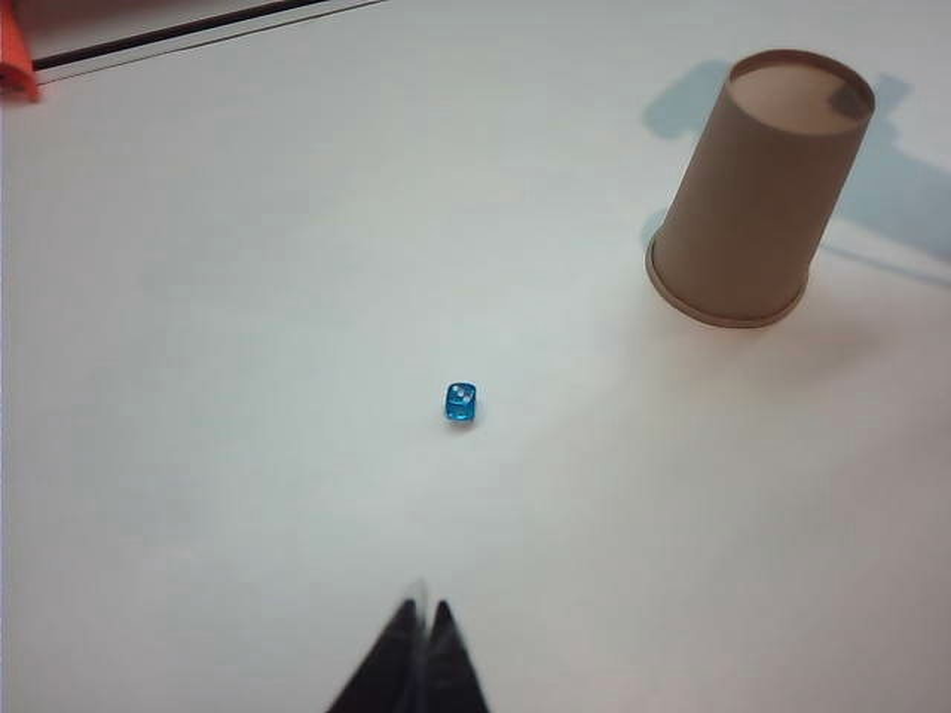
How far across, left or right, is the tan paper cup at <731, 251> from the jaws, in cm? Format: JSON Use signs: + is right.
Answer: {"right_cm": 10.6}
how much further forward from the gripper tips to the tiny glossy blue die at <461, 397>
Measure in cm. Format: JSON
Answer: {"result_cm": 15.8}
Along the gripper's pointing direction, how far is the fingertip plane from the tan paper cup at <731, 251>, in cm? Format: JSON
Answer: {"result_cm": 19.7}
